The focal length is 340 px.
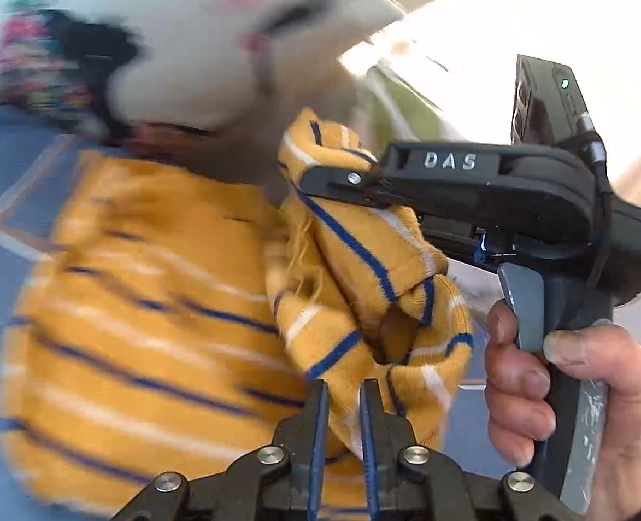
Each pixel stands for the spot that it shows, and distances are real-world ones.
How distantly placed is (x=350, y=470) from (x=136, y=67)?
328 millimetres

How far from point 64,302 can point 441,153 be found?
7.84 inches

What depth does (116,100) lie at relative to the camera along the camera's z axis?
22.5cm

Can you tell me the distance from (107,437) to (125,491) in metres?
0.027

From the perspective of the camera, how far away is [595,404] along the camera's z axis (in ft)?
0.323

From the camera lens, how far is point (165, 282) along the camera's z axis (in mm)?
191

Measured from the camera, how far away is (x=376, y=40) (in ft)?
0.869

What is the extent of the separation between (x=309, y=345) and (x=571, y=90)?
196 mm

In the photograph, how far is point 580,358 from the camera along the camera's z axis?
0.098 m

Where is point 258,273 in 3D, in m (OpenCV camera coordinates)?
(-0.044, 0.008, 0.233)

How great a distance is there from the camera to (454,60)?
31.8 centimetres

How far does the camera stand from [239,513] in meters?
0.052

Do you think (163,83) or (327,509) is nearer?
(327,509)

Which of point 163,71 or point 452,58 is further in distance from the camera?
point 452,58

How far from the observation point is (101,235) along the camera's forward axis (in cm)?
18.0

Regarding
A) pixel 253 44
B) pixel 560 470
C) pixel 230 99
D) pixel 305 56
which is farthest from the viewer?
pixel 230 99

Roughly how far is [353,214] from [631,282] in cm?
13.9

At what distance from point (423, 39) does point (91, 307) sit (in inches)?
15.00

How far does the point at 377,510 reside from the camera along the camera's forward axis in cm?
5.9

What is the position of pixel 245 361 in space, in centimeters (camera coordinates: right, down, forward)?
(-4.5, 5.8, 18.7)

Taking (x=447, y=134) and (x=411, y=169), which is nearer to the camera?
(x=411, y=169)

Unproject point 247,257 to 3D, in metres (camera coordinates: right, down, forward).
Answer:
(-0.052, -0.003, 0.236)

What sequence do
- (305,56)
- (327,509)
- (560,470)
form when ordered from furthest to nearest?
(305,56) > (327,509) > (560,470)
